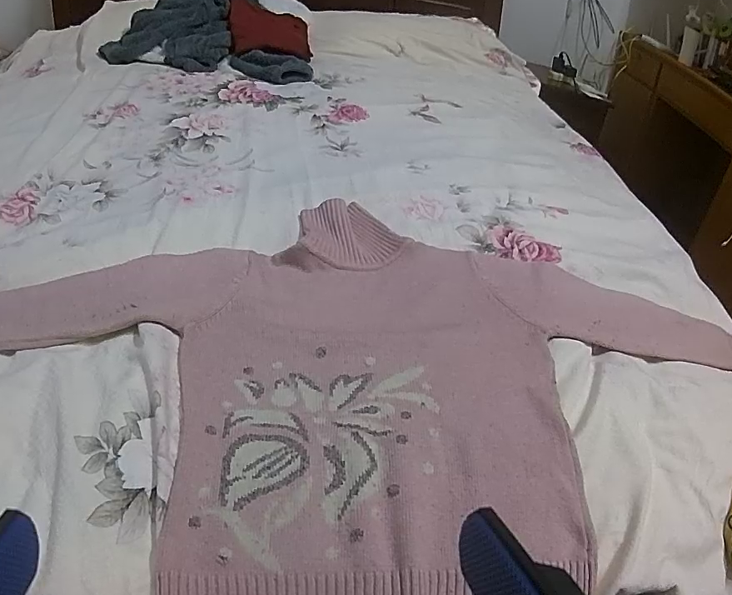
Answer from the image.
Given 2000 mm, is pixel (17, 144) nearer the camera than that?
yes
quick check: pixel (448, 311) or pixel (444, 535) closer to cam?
pixel (444, 535)
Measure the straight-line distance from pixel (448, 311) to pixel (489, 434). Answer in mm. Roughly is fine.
~189 mm
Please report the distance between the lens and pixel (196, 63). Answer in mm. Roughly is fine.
~1254 mm
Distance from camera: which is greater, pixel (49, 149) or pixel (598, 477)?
pixel (49, 149)
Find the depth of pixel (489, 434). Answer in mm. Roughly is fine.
~521 mm
